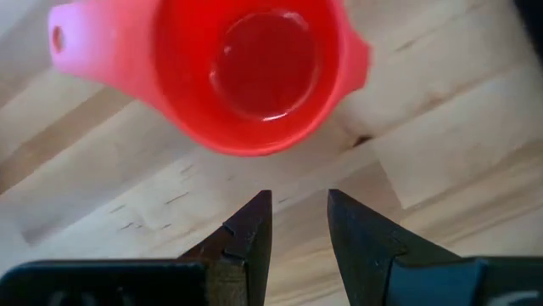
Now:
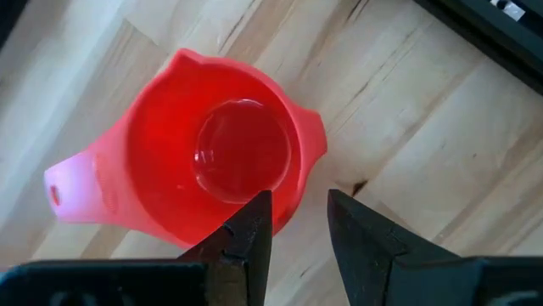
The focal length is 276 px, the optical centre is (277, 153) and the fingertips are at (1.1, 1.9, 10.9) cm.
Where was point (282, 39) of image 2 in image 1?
out of view
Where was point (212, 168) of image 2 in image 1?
[229, 71]
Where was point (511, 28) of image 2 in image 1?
out of view
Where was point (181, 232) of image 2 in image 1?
[187, 120]
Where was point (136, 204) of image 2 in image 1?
[150, 78]
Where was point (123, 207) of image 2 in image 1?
[136, 78]
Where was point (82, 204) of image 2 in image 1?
[91, 62]
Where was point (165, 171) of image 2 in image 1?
[186, 57]
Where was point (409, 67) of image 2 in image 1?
[461, 40]
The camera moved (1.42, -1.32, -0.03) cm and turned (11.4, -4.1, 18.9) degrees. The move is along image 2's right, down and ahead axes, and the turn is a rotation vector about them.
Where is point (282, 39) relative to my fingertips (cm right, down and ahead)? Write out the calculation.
In image 1: out of view, so can't triangulate
Depth by eye: about 15.1 cm
Right of the camera = (x - centre x) * depth / focal length = (282 - 277) * 15.1 / 276 = 0.3 cm
Down from the camera = (y - centre y) * depth / focal length = (39 - 153) * 15.1 / 276 = -6.2 cm
From the fingertips = (right, down, depth) - fingertips = (0.3, -6.2, 15.1) - (1.1, 1.9, 10.9) = (-0.8, -8.1, 4.2) cm
Between the fingers? no
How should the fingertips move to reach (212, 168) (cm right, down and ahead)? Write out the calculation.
In image 1: (229, 71)
Lens distortion: small
With the camera's turn undone = (229, 71) rotated by (-11.4, 4.1, -18.9) degrees = (236, 144)
Disparity in x = 236 - 212 = 24 px
Pixels from centre = 236 - 277 = -41 px
Depth = (focal length * move right - pixels from centre * move ahead) / disparity = (276 * 1.42 - (-41) * (-0.03)) / 24 = (391.92 - 1.23) / 24 = 390.69 / 24 = 16.3 cm
Right of the camera = (x - centre x) * depth / focal length = (212 - 277) * 16.3 / 276 = -3.8 cm
Down from the camera = (y - centre y) * depth / focal length = (168 - 153) * 16.3 / 276 = 0.9 cm
From the fingertips = (right, down, depth) - fingertips = (-3.8, 0.9, 16.3) - (1.1, 1.9, 10.9) = (-4.9, -1.0, 5.4) cm
Between the fingers? no
